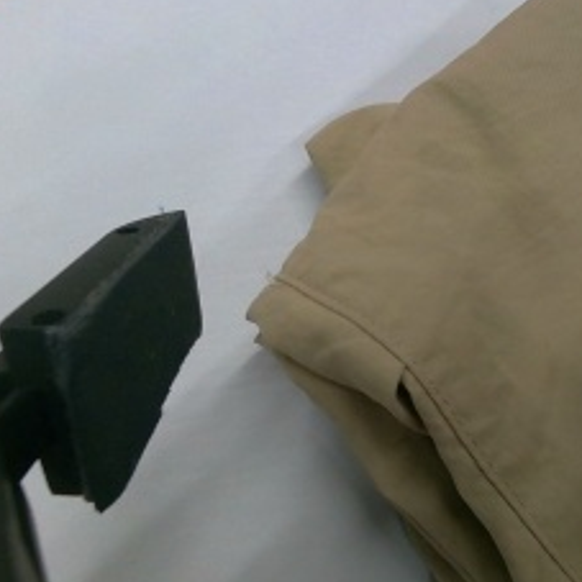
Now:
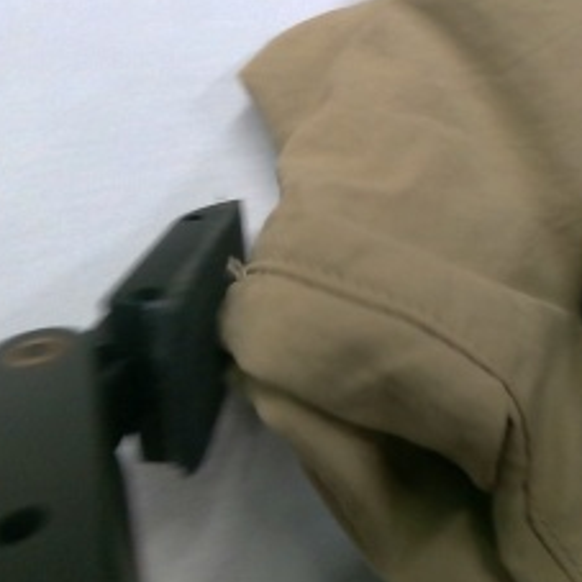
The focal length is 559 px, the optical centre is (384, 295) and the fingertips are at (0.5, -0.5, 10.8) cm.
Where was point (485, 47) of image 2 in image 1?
[478, 108]
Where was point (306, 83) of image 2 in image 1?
[352, 145]
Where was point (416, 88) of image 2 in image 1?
[430, 144]
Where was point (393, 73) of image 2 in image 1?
[415, 134]
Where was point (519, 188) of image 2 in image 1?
[507, 222]
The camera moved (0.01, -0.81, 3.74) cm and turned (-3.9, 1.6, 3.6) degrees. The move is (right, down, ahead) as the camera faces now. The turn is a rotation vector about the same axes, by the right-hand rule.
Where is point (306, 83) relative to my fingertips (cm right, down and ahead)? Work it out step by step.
Match in image 1: (352, 145)
Lens distortion: small
Corrected for the turn = (352, 145) rotated by (3.9, -1.6, -3.6) degrees = (325, 106)
Disparity in y = 106 − 83 = 23 px
Pixels from centre = 106 − 295 = -189 px
Depth = (focal length × move down − pixels from centre × move ahead) ÷ disparity = (559 × (-0.81) − (-189) × 3.74) ÷ 23 = (-452.79 − (-706.86)) ÷ 23 = 254.07 ÷ 23 = 11.0 cm
Right of the camera = (x − centre x) × depth ÷ focal length = (306 − 384) × 11.0 ÷ 559 = -1.5 cm
Down from the camera = (y − centre y) × depth ÷ focal length = (83 − 295) × 11.0 ÷ 559 = -4.2 cm
Offset = (right, down, depth) − fingertips = (-1.5, -4.2, 11.0) − (0.5, -0.5, 10.8) = (-2.0, -3.7, 0.2) cm
If I closed now, would that point be between the fingertips? no
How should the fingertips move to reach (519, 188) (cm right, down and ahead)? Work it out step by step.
Match in image 1: (507, 222)
Lens distortion: small
Corrected for the turn = (507, 222) rotated by (3.9, -1.6, -3.6) degrees = (486, 176)
Disparity in x = 486 − 519 = -33 px
Pixels from centre = 486 − 384 = 102 px
Depth = (focal length × move right − pixels from centre × move ahead) ÷ disparity = (559 × 0.01 − 102 × 3.74) ÷ (-33) = (5.59 − 381.48) ÷ (-33) = -375.89 ÷ (-33) = 11.4 cm
Right of the camera = (x − centre x) × depth ÷ focal length = (519 − 384) × 11.4 ÷ 559 = 2.8 cm
Down from the camera = (y − centre y) × depth ÷ focal length = (188 − 295) × 11.4 ÷ 559 = -2.2 cm
Offset = (right, down, depth) − fingertips = (2.8, -2.2, 11.4) − (0.5, -0.5, 10.8) = (2.3, -1.7, 0.6) cm
If I closed now, would that point be between the fingertips? maybe
